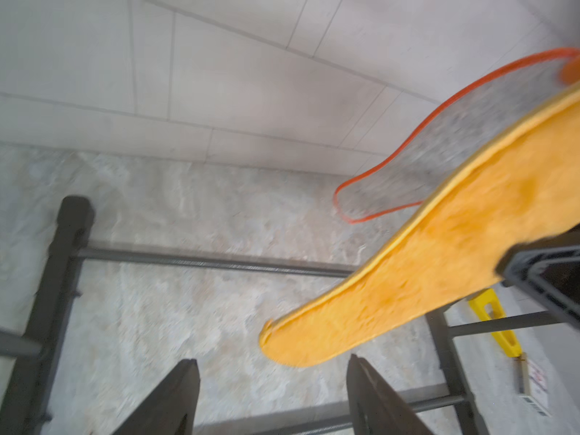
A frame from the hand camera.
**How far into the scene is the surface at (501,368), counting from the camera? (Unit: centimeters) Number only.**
50.2

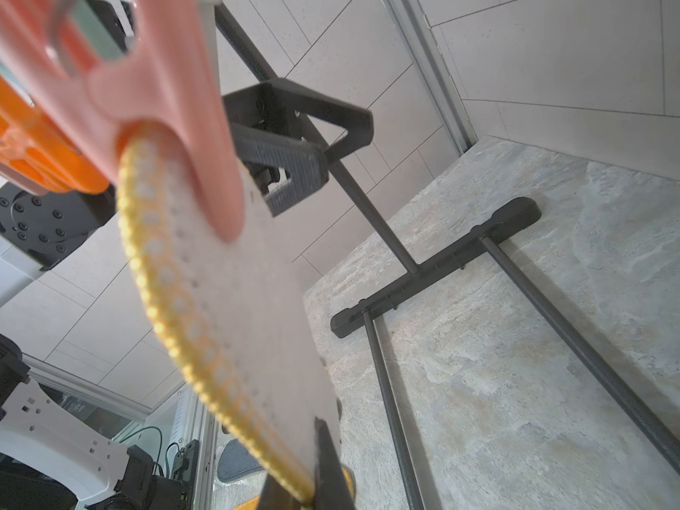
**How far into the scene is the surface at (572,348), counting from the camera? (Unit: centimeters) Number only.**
29.0

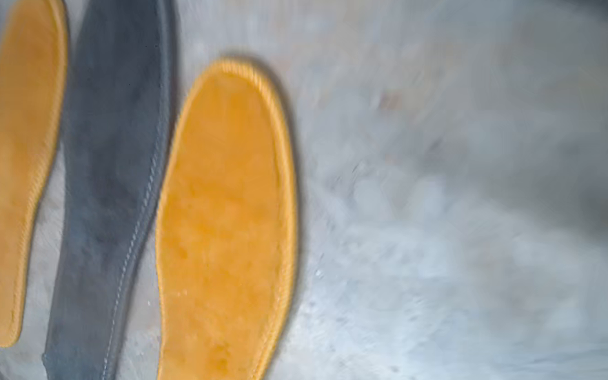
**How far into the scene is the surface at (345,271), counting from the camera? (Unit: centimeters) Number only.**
18.9

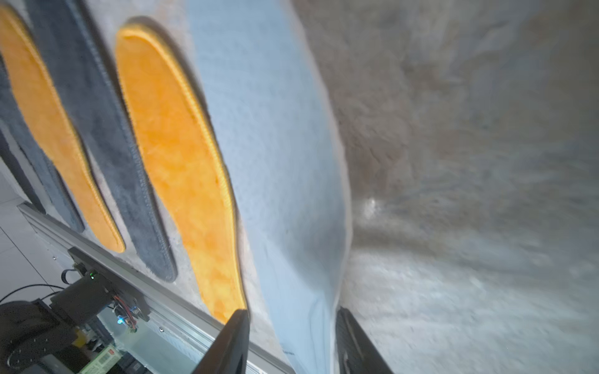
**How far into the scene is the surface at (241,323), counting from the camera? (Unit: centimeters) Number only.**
8.3

